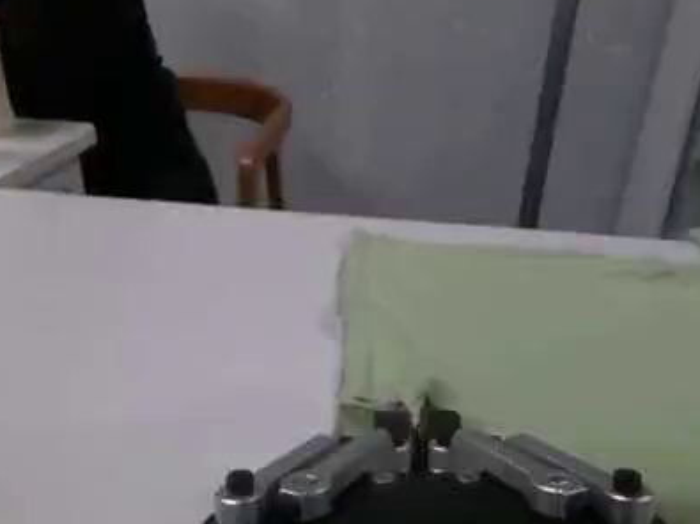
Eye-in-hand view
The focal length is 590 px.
Input: Going by depth from the camera, is the shirt at pixel [644, 369] the nearer one relative to point [544, 195]?
Output: yes
Input: What is the depth value of point [225, 52]?
Output: Roughly 5.7 ft.
Input: Need depth of point [435, 393] from the camera.
Output: About 1.1 ft.
Input: Looking at this photo, what's the depth of point [62, 82]?
Output: Maybe 2.8 ft.
Input: Looking at this photo, what's the depth of point [273, 69]?
Output: I'd say 5.7 ft.
Input: What distance separates point [443, 43] from the camera?
Output: Around 5.5 ft.
Input: What is the depth value of point [587, 62]?
Output: 5.4 ft.
Input: Between point [62, 82] and the shirt at pixel [644, 369], what's the distance?
Output: ~2.8 ft
